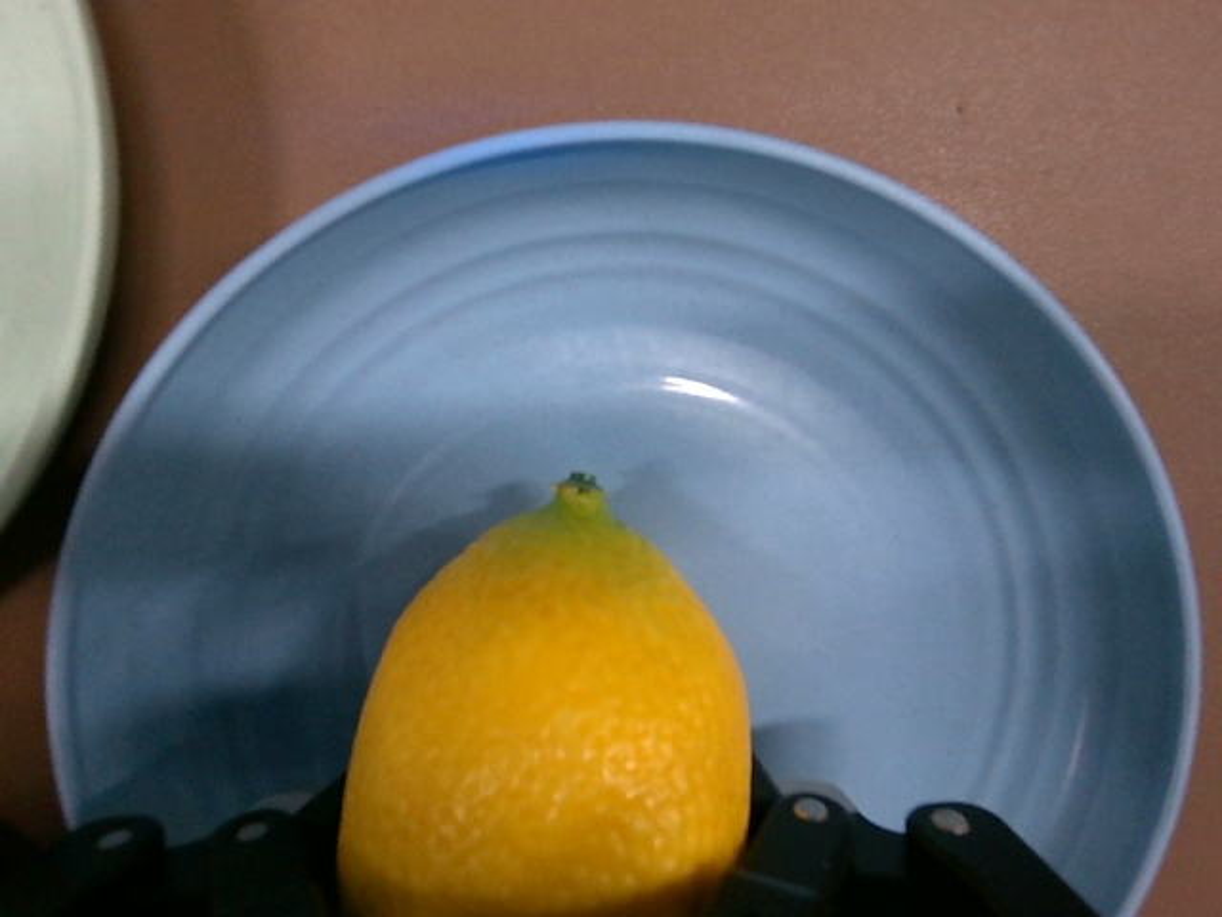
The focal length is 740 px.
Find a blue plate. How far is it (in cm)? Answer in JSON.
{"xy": [917, 497], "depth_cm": 13.5}
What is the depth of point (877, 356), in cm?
12.9
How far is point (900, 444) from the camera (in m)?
0.133
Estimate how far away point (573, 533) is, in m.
0.110
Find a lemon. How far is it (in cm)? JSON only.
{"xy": [548, 717], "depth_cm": 9.0}
